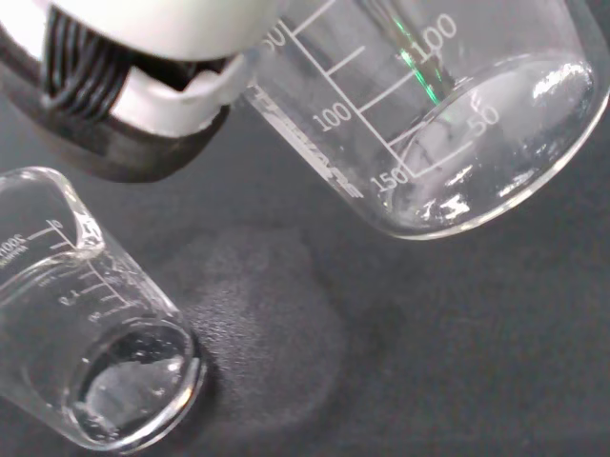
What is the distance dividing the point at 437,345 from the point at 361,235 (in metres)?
0.07

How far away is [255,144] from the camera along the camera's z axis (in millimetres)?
342

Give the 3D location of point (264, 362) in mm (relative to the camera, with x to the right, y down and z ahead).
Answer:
(-18, 54, 236)

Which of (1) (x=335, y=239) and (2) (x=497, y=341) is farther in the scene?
(1) (x=335, y=239)

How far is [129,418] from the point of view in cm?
22.7

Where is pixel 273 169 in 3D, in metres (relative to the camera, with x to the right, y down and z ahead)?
(-0.019, -0.033, 0.321)

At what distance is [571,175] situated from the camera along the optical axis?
0.25 metres

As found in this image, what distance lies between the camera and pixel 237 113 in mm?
370

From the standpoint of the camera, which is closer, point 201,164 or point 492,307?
point 492,307

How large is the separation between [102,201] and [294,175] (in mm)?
122

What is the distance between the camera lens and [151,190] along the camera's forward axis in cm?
34.2

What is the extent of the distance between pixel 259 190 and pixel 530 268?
14.4 centimetres

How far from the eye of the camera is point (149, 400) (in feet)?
0.75

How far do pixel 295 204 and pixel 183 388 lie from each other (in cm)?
10.9

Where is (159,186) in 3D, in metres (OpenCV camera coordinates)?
(-0.087, -0.025, 0.342)

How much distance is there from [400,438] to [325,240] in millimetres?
101

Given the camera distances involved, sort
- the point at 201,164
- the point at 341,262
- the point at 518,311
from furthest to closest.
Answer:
the point at 201,164, the point at 341,262, the point at 518,311

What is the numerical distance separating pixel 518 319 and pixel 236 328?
0.12 metres

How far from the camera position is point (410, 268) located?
0.25 m

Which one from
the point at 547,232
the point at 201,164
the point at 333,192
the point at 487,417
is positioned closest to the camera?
the point at 487,417

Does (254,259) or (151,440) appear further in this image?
(254,259)

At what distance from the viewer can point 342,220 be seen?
10.93 inches

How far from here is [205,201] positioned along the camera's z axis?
0.32 meters
